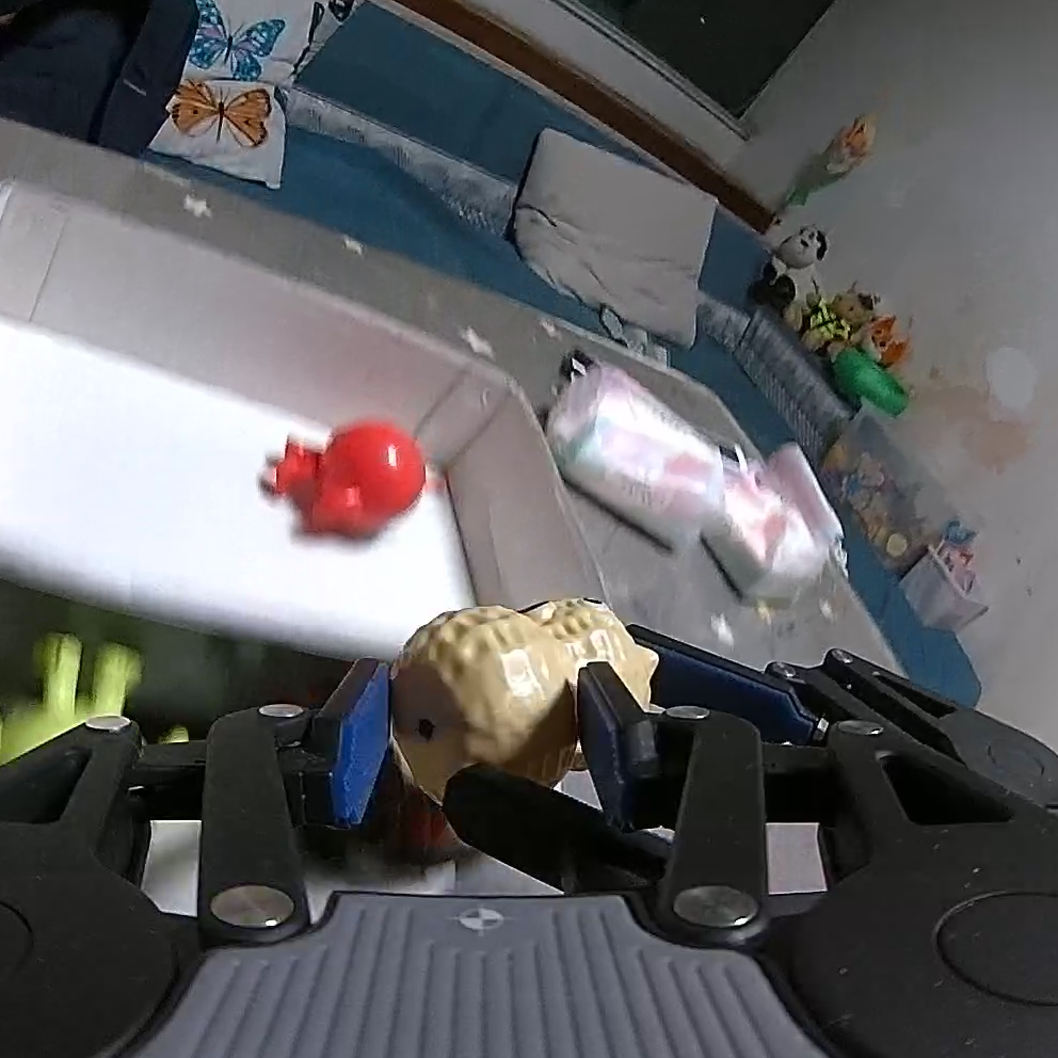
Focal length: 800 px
**Question:** Going left to right through the image, is the green toy @ (x=53, y=699) the first of the tan toy peanut and the green toy @ (x=53, y=699) you would count?
**Answer:** yes

**Question:** If this photo were printed on thin paper and held up to a light, would the green toy @ (x=53, y=699) look to the left or right of the tan toy peanut when seen from the front?
**Answer:** left

